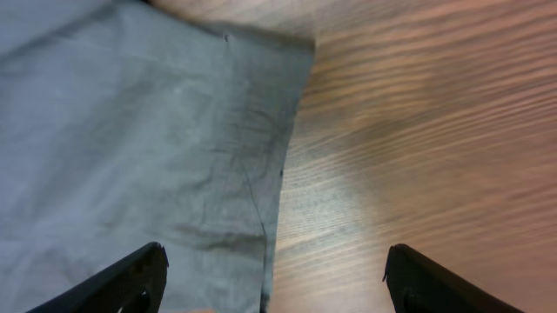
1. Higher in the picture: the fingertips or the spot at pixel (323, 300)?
the fingertips
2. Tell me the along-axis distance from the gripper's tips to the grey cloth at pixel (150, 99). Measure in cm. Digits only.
15
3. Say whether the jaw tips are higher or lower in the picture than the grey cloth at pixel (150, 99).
lower
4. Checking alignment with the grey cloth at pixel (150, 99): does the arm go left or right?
left
